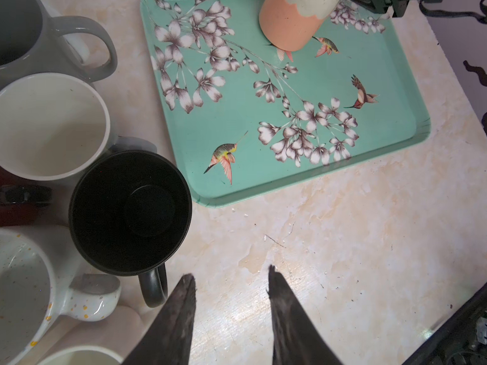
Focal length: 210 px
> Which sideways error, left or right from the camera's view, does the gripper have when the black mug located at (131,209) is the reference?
right
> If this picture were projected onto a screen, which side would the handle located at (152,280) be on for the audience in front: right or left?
left
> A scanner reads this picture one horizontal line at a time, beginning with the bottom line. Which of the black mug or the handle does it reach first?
the handle
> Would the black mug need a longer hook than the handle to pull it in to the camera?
yes
